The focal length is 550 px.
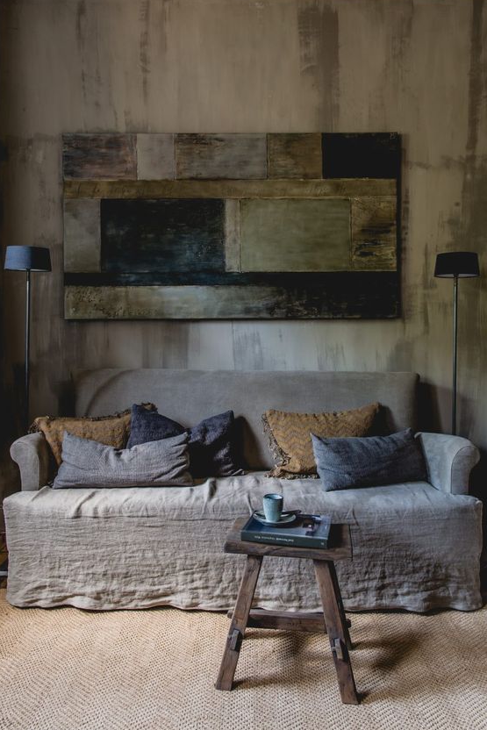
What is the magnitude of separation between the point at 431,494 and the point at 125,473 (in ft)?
4.45

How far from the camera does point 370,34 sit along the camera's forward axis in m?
3.21

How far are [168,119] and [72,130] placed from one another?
567mm

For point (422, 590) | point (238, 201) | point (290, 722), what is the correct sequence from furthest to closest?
point (238, 201), point (422, 590), point (290, 722)

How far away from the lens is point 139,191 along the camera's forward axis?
320 centimetres

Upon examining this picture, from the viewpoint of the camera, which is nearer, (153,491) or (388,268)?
(153,491)

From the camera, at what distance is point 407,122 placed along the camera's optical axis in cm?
324

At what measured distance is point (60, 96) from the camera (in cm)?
323

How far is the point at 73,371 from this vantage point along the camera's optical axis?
10.7 feet

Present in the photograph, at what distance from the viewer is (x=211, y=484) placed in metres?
2.55

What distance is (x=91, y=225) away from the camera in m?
3.22

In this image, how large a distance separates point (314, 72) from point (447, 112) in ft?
2.69

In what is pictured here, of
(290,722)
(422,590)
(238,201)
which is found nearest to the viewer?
(290,722)

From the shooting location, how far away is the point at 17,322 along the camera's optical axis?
10.8 feet

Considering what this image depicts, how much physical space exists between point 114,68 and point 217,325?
1.61m

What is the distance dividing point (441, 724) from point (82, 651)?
1.22 m

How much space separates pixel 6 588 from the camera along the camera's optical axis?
8.11 feet

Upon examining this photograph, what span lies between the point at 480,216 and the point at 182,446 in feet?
7.23

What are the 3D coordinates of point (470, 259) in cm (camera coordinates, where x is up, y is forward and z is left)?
(55, 288, -119)

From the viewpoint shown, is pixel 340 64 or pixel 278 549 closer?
pixel 278 549

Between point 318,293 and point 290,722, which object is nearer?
point 290,722

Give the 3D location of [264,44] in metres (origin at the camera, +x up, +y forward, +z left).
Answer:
(1.87, 3.21, -0.12)

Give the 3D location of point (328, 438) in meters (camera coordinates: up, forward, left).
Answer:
(-0.36, 2.71, -0.42)
